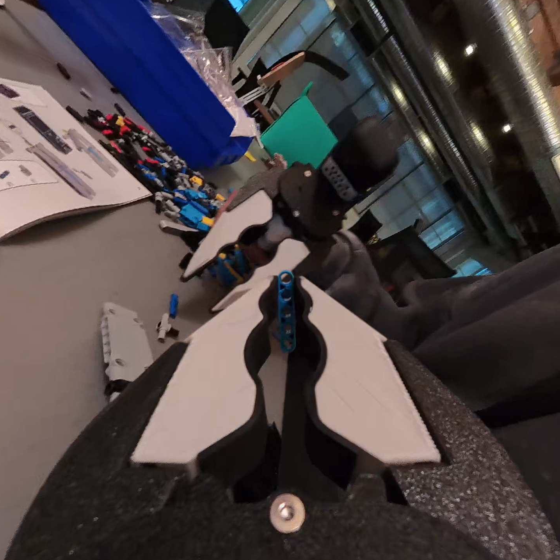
> The surface at (x=263, y=509) or the blue perforated beam at pixel (x=287, y=313), which one's closer?
(A) the surface at (x=263, y=509)
(B) the blue perforated beam at pixel (x=287, y=313)
(A) the surface at (x=263, y=509)
> Compared with the surface at (x=217, y=219), is the surface at (x=133, y=148) farther from the camera?
(A) No
(B) Yes
(B) Yes
> Could you tell me how far apart the surface at (x=531, y=377) and the blue perforated beam at pixel (x=287, y=313) really are?
(A) 536 mm
(B) 244 mm
(B) 244 mm
> Which would the camera see as farther away: the surface at (x=531, y=377) or the surface at (x=503, y=54)?
(A) the surface at (x=503, y=54)
(B) the surface at (x=531, y=377)
(A) the surface at (x=503, y=54)
> Checking: how far is the surface at (x=23, y=337) from my camera right now?
(A) 161 mm
(B) 312 mm
(C) 83 mm
(D) 603 mm
(A) 161 mm
> Distance from the surface at (x=133, y=148) to the surface at (x=503, y=54)?
(A) 1782 mm
(B) 3891 mm
(C) 817 mm
(B) 3891 mm
> What is the direct line distance between the surface at (x=23, y=337) and the surface at (x=263, y=509)?
(A) 168 mm
(B) 103 mm
(A) 168 mm
> Tell me how far into the scene the surface at (x=56, y=338) sits, measured from the camera.
(A) 106 mm
(B) 461 mm
(C) 282 mm
(D) 173 mm
(D) 173 mm
